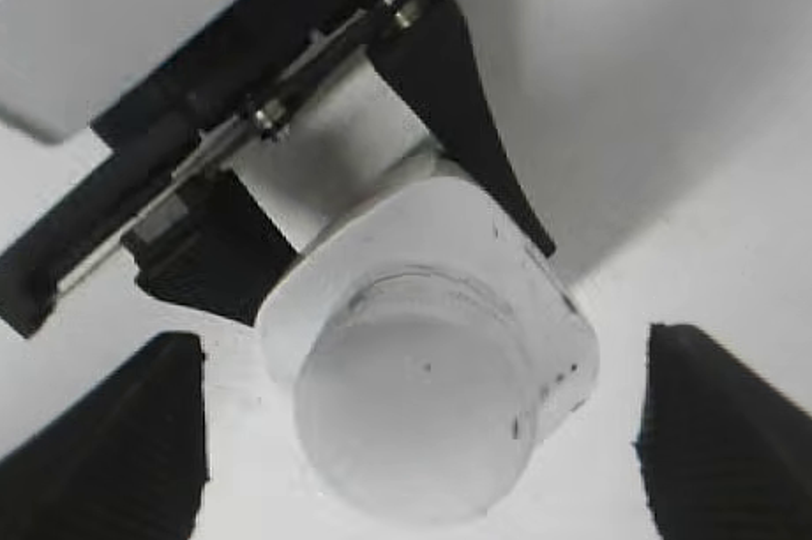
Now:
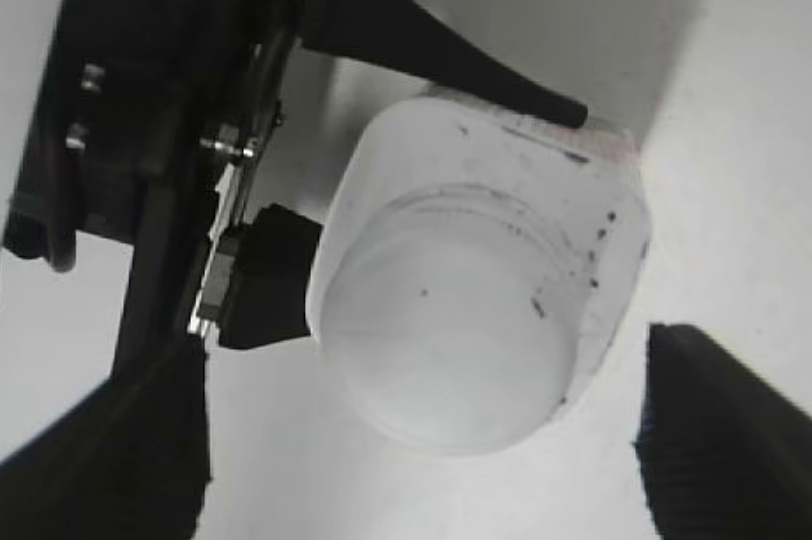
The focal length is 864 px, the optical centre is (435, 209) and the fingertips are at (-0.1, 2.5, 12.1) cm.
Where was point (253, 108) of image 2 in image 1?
[303, 97]
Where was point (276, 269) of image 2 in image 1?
[234, 241]
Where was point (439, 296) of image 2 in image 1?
[436, 375]
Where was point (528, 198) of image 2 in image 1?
[522, 320]
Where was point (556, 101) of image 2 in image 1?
[539, 232]
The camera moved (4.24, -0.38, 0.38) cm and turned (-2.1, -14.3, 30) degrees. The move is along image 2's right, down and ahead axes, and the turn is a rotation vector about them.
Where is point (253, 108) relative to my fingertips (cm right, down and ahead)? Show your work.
Match in image 1: (303, 97)
Lens distortion: small
Without the rotation = (303, 97) rotated by (2.1, 14.3, -30) degrees = (464, 93)
Disparity in x = 464 − 253 = 211 px
Pixels from centre = 464 − 435 = 29 px
Depth = (focal length × move right − pixels from centre × move ahead) ÷ disparity = (864 × 4.24 − 29 × 0.38) ÷ 211 = (3663.36 − 11.02) ÷ 211 = 3652.34 ÷ 211 = 17.3 cm
Right of the camera = (x − centre x) × depth ÷ focal length = (253 − 435) × 17.3 ÷ 864 = -3.6 cm
Down from the camera = (y − centre y) × depth ÷ focal length = (108 − 209) × 17.3 ÷ 864 = -2.0 cm
Offset = (right, down, depth) − fingertips = (-3.6, -2.0, 17.3) − (-0.1, 2.5, 12.1) = (-3.5, -4.5, 5.2) cm
If I closed now, would that point be between the fingertips? no
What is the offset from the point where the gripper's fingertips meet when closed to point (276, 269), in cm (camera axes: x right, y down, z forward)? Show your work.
Match in image 1: (234, 241)
Lens distortion: small
Without the rotation = (234, 241) rotated by (2.1, 14.3, -30) degrees = (477, 249)
Disparity in x = 477 − 276 = 201 px
Pixels from centre = 477 − 435 = 42 px
Depth = (focal length × move right − pixels from centre × move ahead) ÷ disparity = (864 × 4.24 − 42 × 0.38) ÷ 201 = (3663.36 − 15.96) ÷ 201 = 3647.4 ÷ 201 = 18.1 cm
Right of the camera = (x − centre x) × depth ÷ focal length = (276 − 435) × 18.1 ÷ 864 = -3.3 cm
Down from the camera = (y − centre y) × depth ÷ focal length = (269 − 209) × 18.1 ÷ 864 = 1.3 cm
Offset = (right, down, depth) − fingertips = (-3.3, 1.3, 18.1) − (-0.1, 2.5, 12.1) = (-3.2, -1.2, 6.0) cm
If I closed now, would that point be between the fingertips? no
